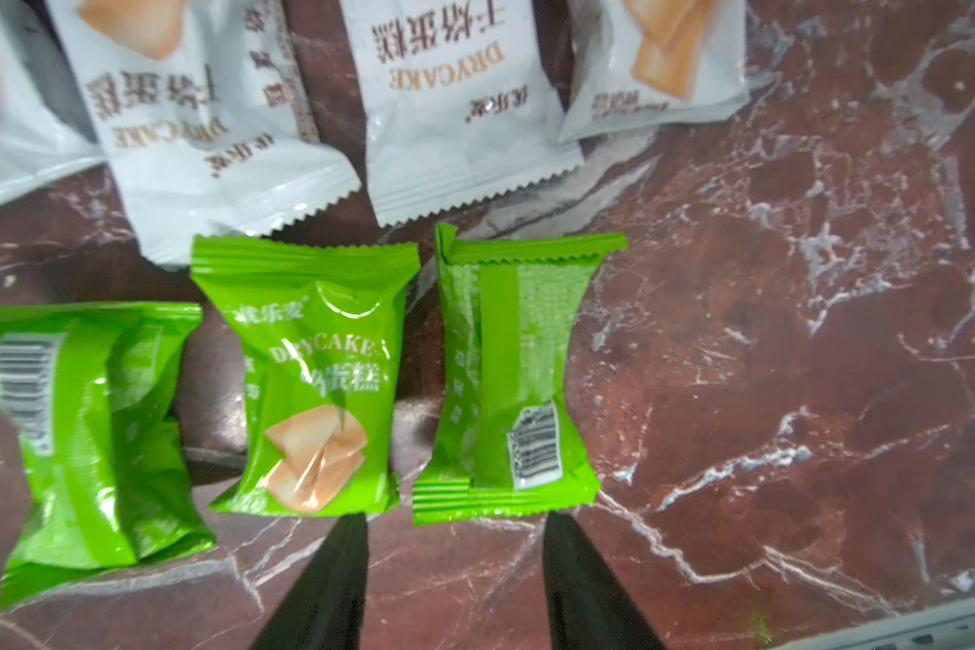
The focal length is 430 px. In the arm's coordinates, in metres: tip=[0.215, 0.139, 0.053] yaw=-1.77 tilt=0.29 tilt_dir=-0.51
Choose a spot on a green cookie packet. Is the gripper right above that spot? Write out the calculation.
Green cookie packet: pixel (509, 462)
Going straight down, the gripper lands at: (447, 467)
Offset right in the image ≈ 0.017 m
Offset up in the image ≈ 0.003 m
Image right, in the arm's axes = (cos(yaw), sin(yaw)) = (cos(-1.77), sin(-1.77)) = (-0.198, -0.980)
Image up, in the arm's axes = (-sin(yaw), cos(yaw)) = (0.980, -0.198)
Move = offset right × image right + offset up × image up = 0.017 × (-0.198, -0.980) + 0.003 × (0.980, -0.198) = (0.000, -0.017) m
Target = tip + move = (0.215, 0.139) + (0.000, -0.017) = (0.215, 0.122) m
Distance to move = √(0.000² + (-0.017)²) = 0.017 m
Lined up (within 0.02 m)? 0.017 < 0.02, so yes
